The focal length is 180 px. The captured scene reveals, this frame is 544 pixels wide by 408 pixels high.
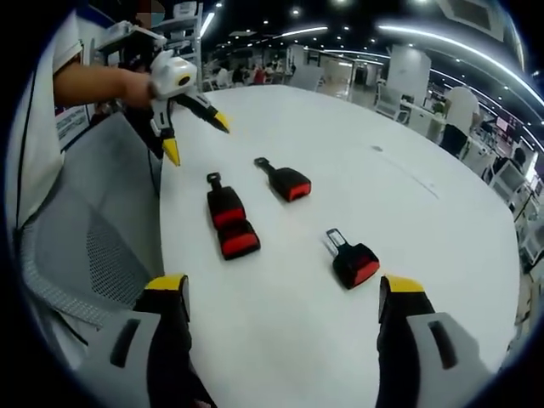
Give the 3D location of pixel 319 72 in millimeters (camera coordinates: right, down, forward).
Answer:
(368, -1158, 1244)

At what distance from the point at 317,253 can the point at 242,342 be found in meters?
0.153

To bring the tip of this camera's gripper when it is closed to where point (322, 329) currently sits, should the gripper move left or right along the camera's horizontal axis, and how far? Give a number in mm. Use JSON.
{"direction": "right", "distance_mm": 46}

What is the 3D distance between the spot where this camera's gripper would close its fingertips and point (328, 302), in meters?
0.100

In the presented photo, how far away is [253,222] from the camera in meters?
0.278

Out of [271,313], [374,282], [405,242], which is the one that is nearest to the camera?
[271,313]

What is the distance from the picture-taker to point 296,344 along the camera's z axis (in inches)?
5.84

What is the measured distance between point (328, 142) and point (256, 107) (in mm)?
457

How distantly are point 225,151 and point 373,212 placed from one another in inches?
15.26

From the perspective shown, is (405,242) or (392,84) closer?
(405,242)

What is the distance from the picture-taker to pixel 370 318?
16.6cm

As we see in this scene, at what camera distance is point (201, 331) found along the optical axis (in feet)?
0.495

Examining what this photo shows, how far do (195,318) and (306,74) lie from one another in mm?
1823

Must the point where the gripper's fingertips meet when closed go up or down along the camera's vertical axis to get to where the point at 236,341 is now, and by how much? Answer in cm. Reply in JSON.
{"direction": "down", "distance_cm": 8.4}

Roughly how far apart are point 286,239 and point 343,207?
13.0cm

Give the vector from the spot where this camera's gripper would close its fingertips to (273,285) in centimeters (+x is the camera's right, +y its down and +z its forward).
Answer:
(-0.9, 3.6, 7.8)

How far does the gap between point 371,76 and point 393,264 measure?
4800mm

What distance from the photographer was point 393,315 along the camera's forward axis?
0.204 ft

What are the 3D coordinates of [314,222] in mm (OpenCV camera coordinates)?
(60, 28, 284)

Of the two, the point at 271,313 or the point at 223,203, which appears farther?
the point at 223,203

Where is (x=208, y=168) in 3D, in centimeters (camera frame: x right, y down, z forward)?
(-15.9, -8.3, 39.2)

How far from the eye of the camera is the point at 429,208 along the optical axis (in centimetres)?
32.9

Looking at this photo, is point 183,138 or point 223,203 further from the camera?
point 183,138

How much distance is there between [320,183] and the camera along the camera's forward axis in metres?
0.369

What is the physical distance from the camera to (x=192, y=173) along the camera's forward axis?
376 mm

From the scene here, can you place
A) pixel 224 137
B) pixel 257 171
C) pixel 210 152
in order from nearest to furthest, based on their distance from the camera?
pixel 257 171, pixel 210 152, pixel 224 137

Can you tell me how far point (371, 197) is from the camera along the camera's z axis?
13.51 inches
